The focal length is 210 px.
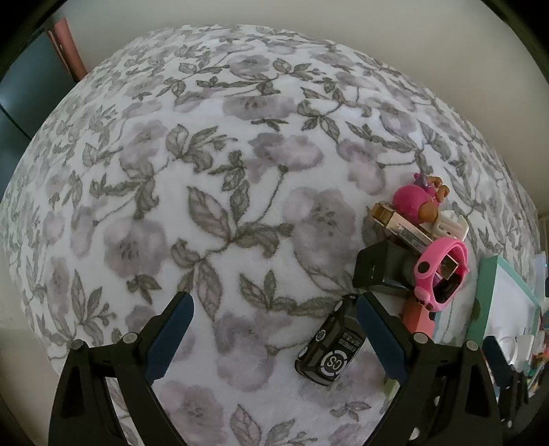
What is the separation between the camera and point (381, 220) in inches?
5.83

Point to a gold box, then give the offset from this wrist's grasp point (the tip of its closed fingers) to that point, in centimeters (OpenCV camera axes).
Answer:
(401, 225), offset (9.6, -4.3, 0.6)

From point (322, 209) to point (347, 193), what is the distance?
0.098 ft

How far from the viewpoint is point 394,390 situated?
12.6 cm

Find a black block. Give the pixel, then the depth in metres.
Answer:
(374, 271), 0.129 metres

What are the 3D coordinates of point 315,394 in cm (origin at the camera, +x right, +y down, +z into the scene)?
(3.3, 12.7, 13.1)

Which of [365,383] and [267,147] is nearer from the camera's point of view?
[365,383]

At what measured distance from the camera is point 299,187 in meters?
0.18

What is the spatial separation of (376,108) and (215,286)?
264mm

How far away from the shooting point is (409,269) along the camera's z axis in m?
0.12

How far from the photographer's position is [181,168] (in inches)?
6.94

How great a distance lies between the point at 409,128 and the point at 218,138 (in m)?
0.23

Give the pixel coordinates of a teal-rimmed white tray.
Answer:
(489, 295)

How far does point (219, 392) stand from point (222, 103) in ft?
0.89

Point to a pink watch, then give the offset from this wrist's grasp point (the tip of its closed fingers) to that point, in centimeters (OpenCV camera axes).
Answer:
(443,271), offset (12.0, -1.0, -1.8)

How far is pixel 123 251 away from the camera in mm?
154

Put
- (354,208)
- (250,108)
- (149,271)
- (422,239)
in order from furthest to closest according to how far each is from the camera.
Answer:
(250,108) > (354,208) > (149,271) > (422,239)

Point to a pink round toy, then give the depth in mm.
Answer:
[410,201], 144 mm

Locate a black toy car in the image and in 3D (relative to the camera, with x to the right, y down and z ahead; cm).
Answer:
(328, 347), at (3.5, 7.2, 12.1)

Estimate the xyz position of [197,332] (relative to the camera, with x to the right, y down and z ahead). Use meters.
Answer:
(-0.058, 0.074, 0.141)

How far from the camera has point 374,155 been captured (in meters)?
0.19

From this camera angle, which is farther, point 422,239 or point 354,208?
point 354,208

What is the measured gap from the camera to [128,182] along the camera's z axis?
0.17m
